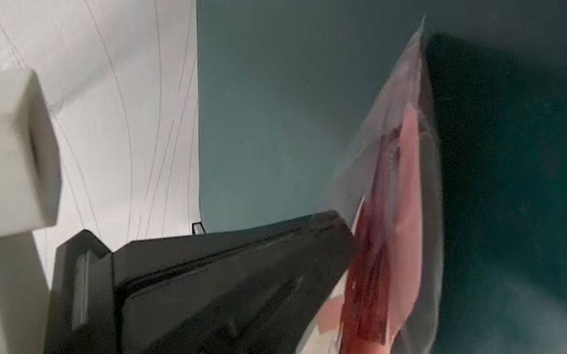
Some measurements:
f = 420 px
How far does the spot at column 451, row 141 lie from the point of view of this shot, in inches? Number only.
6.7
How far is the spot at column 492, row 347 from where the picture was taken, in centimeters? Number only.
16.7
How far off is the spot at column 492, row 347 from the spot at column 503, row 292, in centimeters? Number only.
2.2
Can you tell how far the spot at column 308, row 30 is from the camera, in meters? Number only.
0.262
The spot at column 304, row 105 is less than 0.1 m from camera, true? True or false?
False
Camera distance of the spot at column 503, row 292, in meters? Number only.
0.160
